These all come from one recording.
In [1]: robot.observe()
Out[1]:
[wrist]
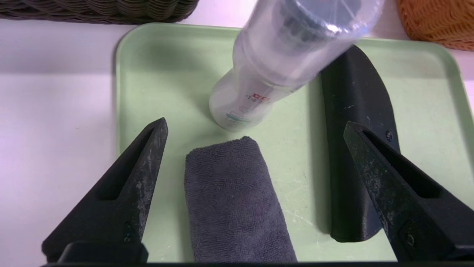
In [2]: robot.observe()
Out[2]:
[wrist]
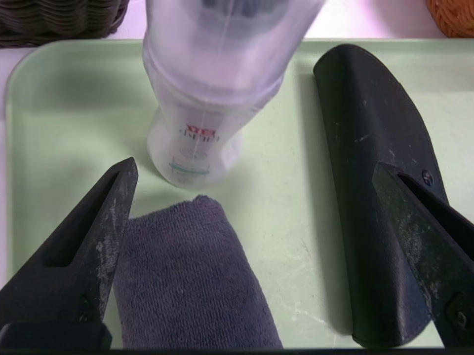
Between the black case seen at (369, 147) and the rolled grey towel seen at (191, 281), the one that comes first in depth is the rolled grey towel.
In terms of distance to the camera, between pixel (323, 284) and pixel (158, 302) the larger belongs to pixel (323, 284).
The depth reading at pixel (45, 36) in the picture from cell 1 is 20 cm.
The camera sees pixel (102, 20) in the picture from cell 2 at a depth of 18 cm.
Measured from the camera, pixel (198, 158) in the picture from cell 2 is 14 cm away.
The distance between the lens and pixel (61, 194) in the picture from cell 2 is 17 cm.
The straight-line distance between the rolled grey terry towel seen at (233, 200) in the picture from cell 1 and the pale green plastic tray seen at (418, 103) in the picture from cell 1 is 26 cm.
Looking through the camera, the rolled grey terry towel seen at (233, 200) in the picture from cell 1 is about 16 cm away.
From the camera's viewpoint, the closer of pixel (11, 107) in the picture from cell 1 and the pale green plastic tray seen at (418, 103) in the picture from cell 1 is pixel (11, 107) in the picture from cell 1.
